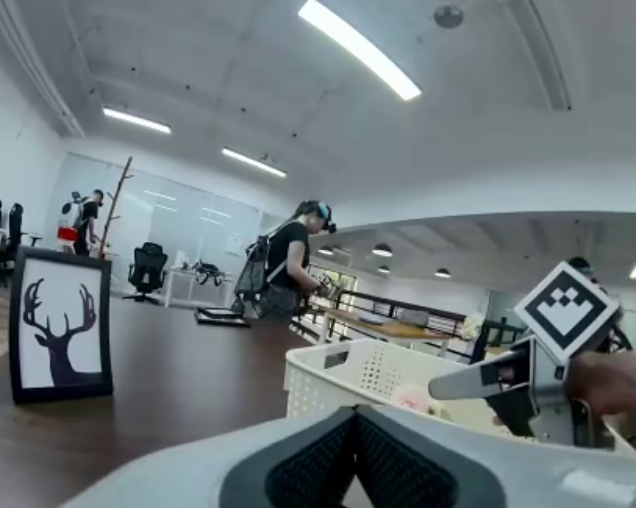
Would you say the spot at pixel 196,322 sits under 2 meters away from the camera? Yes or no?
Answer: Yes.
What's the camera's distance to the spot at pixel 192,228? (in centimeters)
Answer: About 451.0 centimeters.
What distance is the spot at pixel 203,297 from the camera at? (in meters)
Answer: About 3.855 meters.
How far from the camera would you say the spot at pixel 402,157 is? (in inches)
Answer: About 135.5 inches.
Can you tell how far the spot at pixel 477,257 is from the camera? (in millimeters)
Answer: About 4285 millimeters.
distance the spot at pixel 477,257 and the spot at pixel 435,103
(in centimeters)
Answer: About 322.0 centimeters.
